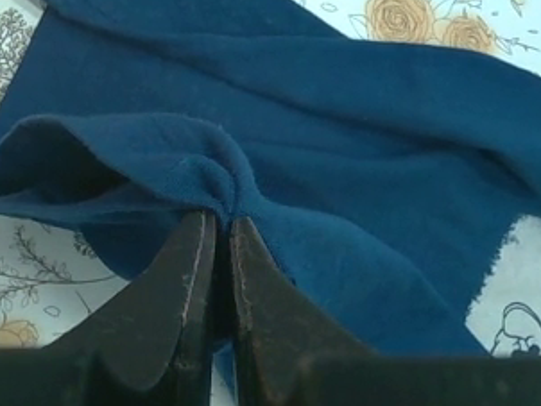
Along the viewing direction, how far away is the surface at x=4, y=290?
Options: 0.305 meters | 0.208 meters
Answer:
0.305 meters
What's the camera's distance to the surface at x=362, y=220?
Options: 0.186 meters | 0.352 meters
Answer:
0.352 meters
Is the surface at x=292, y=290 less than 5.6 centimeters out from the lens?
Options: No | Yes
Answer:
No
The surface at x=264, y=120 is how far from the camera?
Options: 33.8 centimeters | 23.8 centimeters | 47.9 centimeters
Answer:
33.8 centimeters
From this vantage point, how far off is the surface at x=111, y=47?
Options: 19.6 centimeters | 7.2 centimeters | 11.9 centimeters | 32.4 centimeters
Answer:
32.4 centimeters
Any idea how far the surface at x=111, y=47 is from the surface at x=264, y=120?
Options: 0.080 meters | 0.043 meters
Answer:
0.080 meters
